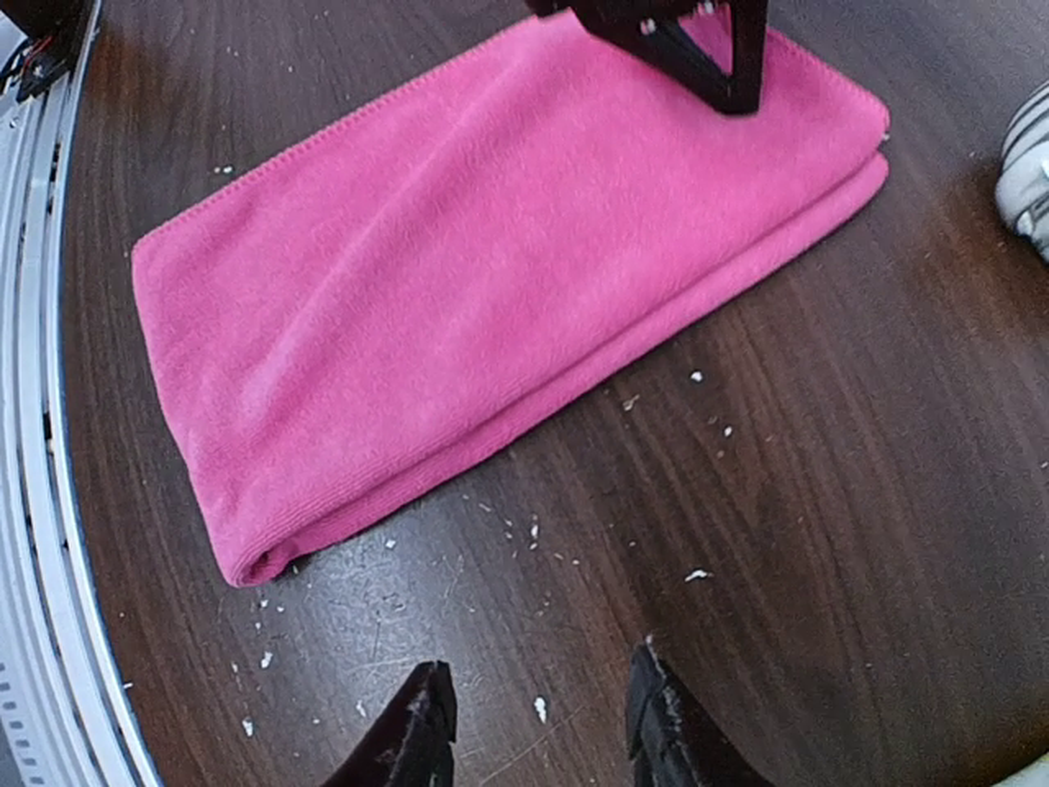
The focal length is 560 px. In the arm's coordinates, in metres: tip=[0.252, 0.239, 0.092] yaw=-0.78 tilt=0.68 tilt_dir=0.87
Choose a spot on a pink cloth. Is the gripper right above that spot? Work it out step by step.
Pink cloth: at (417, 282)
Going straight down, the gripper lands at: (558, 623)
Offset right in the picture ~ -0.045 m
Offset up in the picture ~ 0.115 m
Picture right, in the arm's axes = (cos(yaw), sin(yaw)) = (cos(-0.78), sin(-0.78)) = (0.711, -0.703)
Picture up, in the arm's axes = (-sin(yaw), cos(yaw)) = (0.703, 0.711)
Move = offset right * picture right + offset up * picture up = -0.045 * (0.711, -0.703) + 0.115 * (0.703, 0.711) = (0.049, 0.113) m
Target = tip + move = (0.252, 0.239) + (0.049, 0.113) = (0.301, 0.352) m
Length of the move = sqrt(0.049**2 + 0.113**2) = 0.123 m
Lined up (within 0.02 m)? 0.123 >= 0.02, so no
